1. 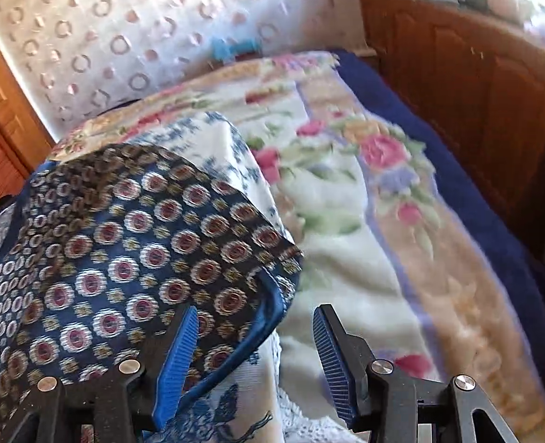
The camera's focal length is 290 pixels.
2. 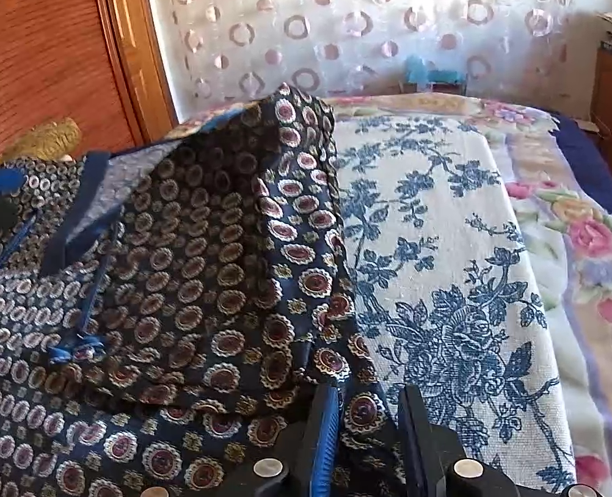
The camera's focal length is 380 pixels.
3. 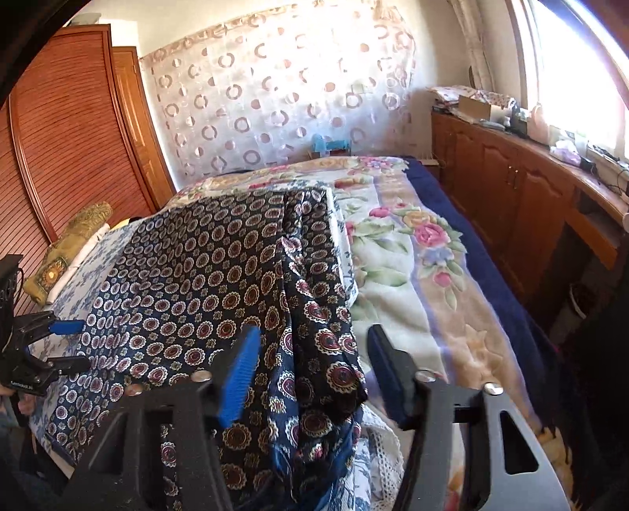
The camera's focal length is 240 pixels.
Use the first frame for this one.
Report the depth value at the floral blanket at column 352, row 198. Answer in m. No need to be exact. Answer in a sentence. Its depth is about 0.57 m.
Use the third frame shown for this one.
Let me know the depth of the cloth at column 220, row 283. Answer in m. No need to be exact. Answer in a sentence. I'd estimate 0.22 m.
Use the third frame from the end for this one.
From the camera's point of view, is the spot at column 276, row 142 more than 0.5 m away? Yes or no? Yes
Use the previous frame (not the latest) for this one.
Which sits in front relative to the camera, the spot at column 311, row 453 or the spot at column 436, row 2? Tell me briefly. The spot at column 311, row 453.
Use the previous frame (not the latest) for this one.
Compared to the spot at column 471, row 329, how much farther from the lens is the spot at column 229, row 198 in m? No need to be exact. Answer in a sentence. The spot at column 229, row 198 is 0.10 m farther back.
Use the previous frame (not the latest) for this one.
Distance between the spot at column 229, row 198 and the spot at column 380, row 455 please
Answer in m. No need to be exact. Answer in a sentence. That's roughly 0.20 m.
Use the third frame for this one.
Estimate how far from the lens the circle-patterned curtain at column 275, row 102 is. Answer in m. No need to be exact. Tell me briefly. Roughly 1.64 m.
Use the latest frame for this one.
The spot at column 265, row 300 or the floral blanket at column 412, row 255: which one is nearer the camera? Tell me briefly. The spot at column 265, row 300.
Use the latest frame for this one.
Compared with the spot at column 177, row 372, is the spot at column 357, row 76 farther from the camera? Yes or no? Yes
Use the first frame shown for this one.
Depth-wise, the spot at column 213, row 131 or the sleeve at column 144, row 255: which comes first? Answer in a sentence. It looks like the sleeve at column 144, row 255 is nearer.
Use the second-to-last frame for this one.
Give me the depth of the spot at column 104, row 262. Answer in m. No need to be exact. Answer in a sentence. I'd say 0.26 m.
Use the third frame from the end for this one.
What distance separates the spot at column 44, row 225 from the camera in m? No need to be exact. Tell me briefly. Maybe 0.25 m.
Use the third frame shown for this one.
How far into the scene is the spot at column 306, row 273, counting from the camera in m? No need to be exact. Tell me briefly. Roughly 0.21 m.
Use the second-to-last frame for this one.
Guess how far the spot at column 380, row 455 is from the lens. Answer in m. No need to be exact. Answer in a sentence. It's about 0.11 m away.
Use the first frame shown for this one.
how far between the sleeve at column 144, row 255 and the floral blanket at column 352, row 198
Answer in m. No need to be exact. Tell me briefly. roughly 0.45 m
